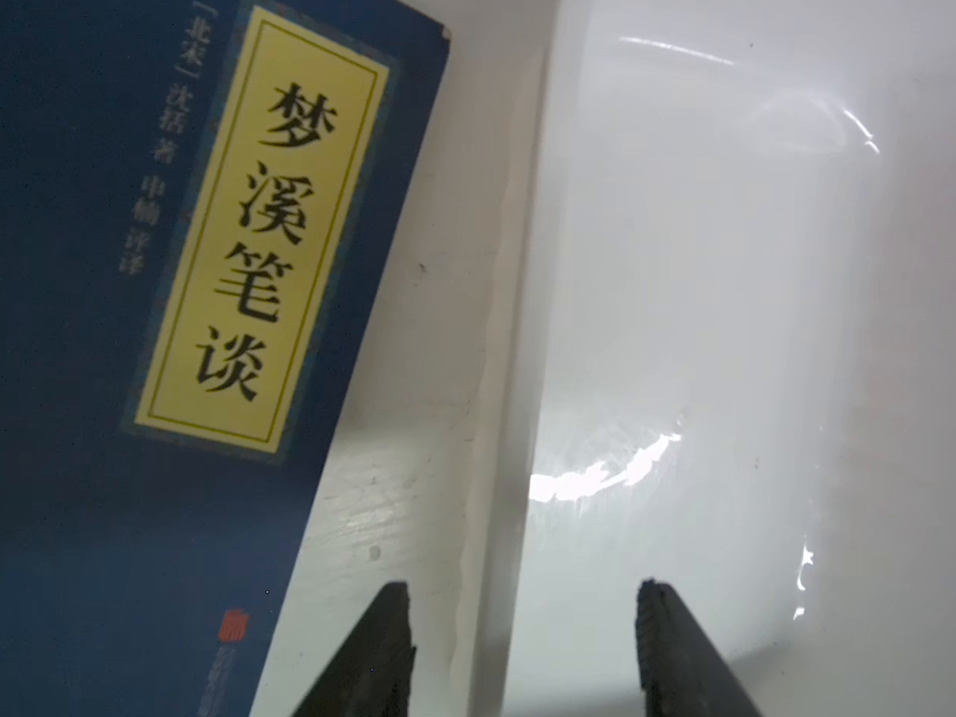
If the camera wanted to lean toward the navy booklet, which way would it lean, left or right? left
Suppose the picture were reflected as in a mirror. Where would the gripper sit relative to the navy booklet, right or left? left
